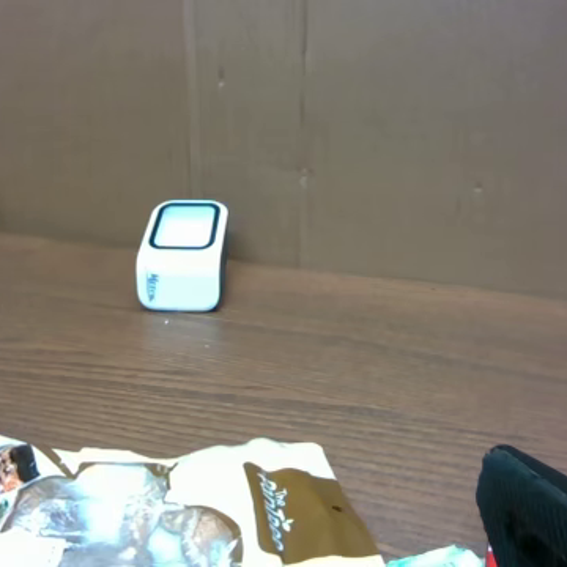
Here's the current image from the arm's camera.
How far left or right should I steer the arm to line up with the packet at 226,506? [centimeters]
left 0.7 cm
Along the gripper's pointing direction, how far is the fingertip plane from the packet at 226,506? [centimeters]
13.3 cm
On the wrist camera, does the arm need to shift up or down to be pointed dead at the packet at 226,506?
down
